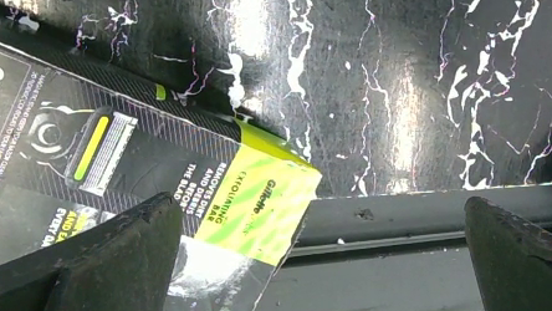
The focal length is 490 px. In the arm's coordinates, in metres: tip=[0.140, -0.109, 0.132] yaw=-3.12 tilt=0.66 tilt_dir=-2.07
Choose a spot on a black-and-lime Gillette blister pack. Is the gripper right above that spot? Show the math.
Black-and-lime Gillette blister pack: pixel (95, 172)
Where the gripper would land: (261, 133)
Error right in the image ≈ -0.071 m
Error up in the image ≈ -0.006 m
Image right, in the arm's axes = (cos(yaw), sin(yaw)) = (cos(-3.12), sin(-3.12)) = (-1.000, -0.022)
Image up, in the arm's axes = (-sin(yaw), cos(yaw)) = (0.022, -1.000)
Move = error right · image right + error up · image up = -0.071 · (-1.000, -0.022) + (-0.006) · (0.022, -1.000) = (0.071, 0.008) m
Goal = tip + move = (0.140, -0.109) + (0.071, 0.008) = (0.211, -0.101) m
Distance to move = √(0.071² + 0.008²) = 0.071 m
Lined up (within 0.02 m)? 0.071 ≥ 0.02, so no
